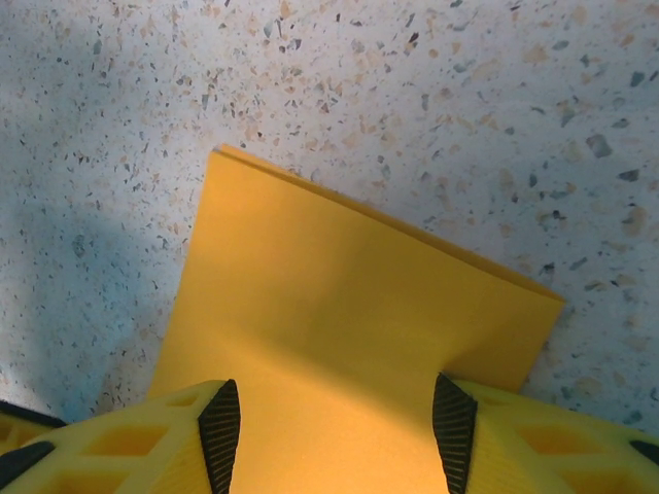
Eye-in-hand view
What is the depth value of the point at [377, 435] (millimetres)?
around 103 millimetres
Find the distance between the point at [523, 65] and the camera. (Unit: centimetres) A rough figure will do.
around 8 centimetres
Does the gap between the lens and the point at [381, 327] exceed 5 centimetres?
yes
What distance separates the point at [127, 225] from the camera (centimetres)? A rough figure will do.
around 14 centimetres
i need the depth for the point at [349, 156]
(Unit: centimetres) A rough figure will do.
around 10 centimetres
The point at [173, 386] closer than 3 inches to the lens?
no
